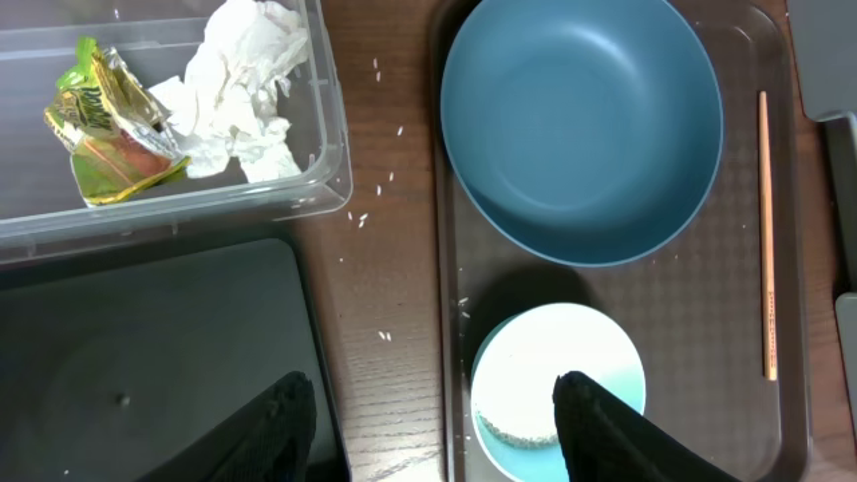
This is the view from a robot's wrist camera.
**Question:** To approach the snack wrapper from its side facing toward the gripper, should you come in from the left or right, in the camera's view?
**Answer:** right

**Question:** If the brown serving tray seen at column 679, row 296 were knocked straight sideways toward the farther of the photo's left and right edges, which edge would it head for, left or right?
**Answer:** left

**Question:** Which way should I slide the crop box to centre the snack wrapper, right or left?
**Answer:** left

